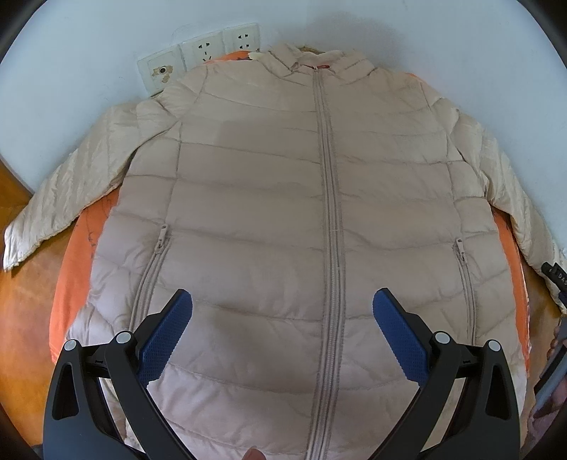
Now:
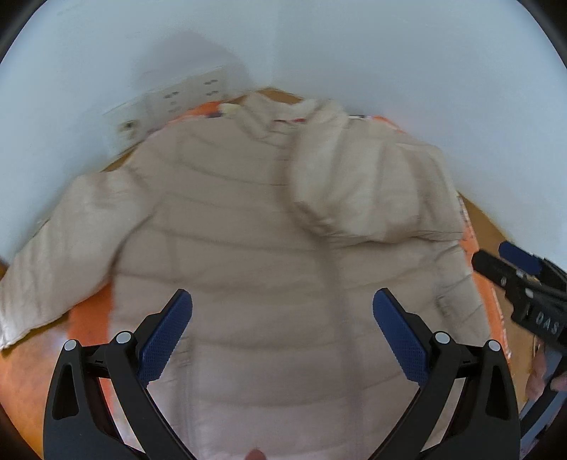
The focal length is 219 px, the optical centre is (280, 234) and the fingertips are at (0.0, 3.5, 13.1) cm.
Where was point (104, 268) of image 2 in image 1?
[116, 173]
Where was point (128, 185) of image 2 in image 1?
[151, 110]
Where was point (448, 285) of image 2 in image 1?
[469, 231]
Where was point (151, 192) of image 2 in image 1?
[172, 113]
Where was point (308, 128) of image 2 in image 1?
[331, 71]
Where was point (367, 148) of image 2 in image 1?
[389, 95]
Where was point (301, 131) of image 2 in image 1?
[324, 74]
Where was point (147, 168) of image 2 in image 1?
[171, 97]
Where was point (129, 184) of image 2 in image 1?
[153, 109]
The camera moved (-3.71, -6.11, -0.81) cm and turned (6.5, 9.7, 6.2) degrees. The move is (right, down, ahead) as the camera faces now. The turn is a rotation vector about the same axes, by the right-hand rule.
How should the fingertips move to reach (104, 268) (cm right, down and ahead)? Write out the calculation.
In image 1: (116, 173)
Lens distortion: too large to triangulate
Estimated depth ≈ 16.0 cm
Right of the camera ≈ -17.3 cm
Down from the camera ≈ 3.3 cm
From the fingertips = (right, down, depth) − fingertips = (-17.3, 3.3, 16.0) − (0.0, 3.5, 13.1) = (-17.3, -0.2, 2.9) cm
Between the fingers? no
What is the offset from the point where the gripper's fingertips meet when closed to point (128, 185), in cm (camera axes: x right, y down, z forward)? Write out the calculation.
In image 1: (151, 110)
Lens distortion: too large to triangulate
Estimated depth ≈ 21.0 cm
Right of the camera ≈ -18.2 cm
Down from the camera ≈ -5.8 cm
From the fingertips = (right, down, depth) − fingertips = (-18.2, -5.8, 21.0) − (0.0, 3.5, 13.1) = (-18.2, -9.3, 7.9) cm
Between the fingers? no
